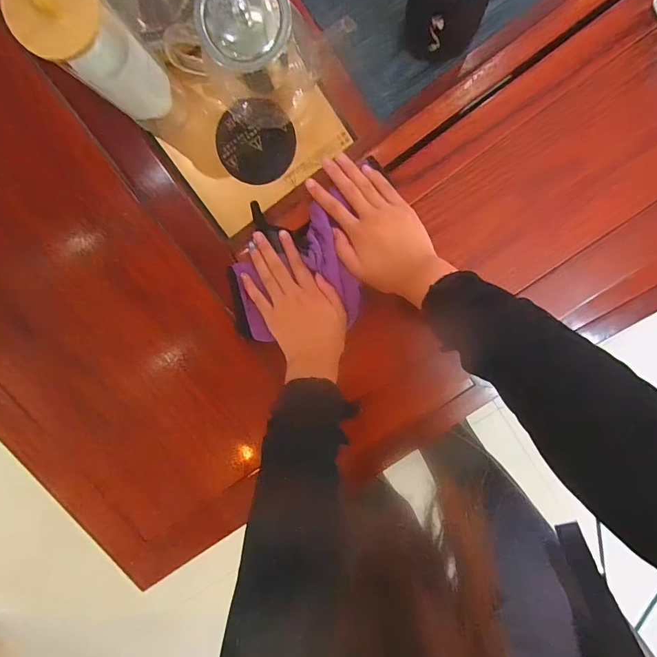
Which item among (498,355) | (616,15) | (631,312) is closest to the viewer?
(498,355)

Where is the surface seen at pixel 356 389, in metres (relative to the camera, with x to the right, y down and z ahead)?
(0.036, 0.080, 0.488)

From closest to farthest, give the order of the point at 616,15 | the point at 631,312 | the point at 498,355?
the point at 498,355, the point at 616,15, the point at 631,312

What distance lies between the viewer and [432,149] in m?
0.442

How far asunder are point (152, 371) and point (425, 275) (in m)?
0.348

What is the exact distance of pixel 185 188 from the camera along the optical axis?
18.62 inches

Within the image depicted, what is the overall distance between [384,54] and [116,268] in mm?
395

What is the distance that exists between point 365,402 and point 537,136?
0.367m

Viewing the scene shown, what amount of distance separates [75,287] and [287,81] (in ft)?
1.119

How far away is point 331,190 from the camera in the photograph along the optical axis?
1.409 ft

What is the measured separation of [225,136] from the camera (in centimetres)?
46.8

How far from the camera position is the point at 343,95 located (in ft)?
1.483

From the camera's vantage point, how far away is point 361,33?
45.6 cm

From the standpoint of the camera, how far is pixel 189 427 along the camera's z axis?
484mm

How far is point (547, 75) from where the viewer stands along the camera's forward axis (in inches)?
16.85

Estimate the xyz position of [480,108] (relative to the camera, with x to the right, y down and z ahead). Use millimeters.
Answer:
(168, -241, 436)

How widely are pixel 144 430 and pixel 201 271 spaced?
21.3 cm

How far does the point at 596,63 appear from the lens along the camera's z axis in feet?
1.402

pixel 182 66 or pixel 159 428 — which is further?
pixel 159 428

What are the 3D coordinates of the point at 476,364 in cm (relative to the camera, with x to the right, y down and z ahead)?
(12.6, 3.2, 32.5)

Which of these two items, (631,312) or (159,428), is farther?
(631,312)

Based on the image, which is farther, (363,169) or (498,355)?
(363,169)

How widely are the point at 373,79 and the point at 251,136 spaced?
6.07 inches
